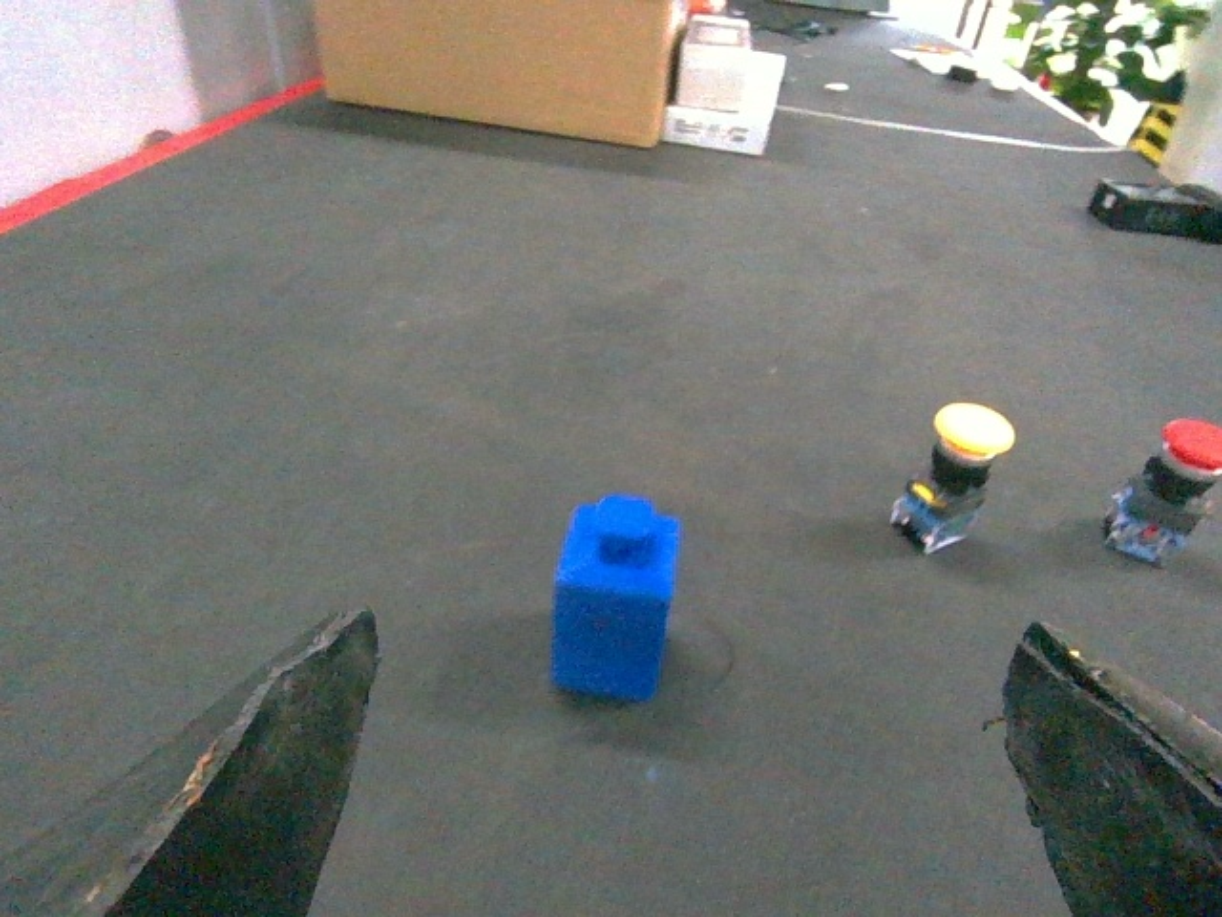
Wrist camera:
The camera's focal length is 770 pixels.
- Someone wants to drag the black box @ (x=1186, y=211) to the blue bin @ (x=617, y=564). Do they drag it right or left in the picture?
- Left.
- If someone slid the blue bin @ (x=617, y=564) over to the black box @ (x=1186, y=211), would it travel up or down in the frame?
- Up.
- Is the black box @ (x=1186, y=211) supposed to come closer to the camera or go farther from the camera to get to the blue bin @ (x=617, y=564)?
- Closer.
